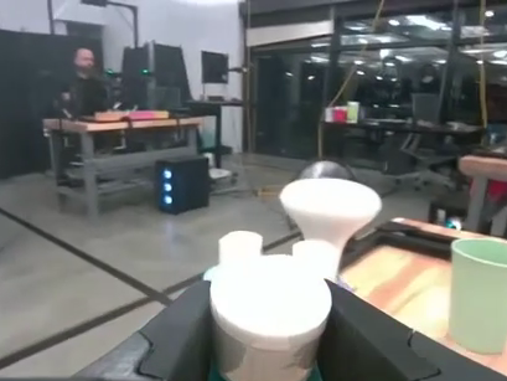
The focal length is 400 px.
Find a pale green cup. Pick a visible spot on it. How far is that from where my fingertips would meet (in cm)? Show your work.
Where the fingertips would meet: at (267, 297), depth: about 11.0 cm
Pale green cup: at (496, 267), depth: about 38.1 cm
Forward = object depth - fingertip depth = 38.1 - 11.0 = 27.1 cm
Right of the fingertips: about 24.4 cm
Down from the fingertips: about 1.9 cm
Distance = sqrt(forward^2 + right^2 + down^2) = sqrt(27.1^2 + 24.4^2 + 1.9^2) = 36.5 cm
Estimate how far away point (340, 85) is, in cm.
451.7
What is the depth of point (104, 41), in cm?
451.8
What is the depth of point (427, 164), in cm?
385.2
